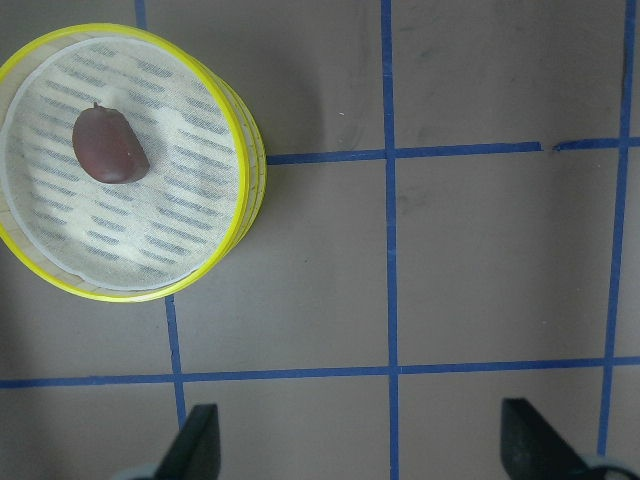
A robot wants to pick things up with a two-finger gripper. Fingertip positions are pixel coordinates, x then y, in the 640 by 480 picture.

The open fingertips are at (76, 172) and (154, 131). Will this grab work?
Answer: Yes

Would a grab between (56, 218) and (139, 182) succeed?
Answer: No

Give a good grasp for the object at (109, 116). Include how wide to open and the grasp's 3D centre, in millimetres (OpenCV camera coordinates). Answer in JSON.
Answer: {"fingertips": [[75, 165], [152, 131]], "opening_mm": 72, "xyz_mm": [-176, -73, 382]}

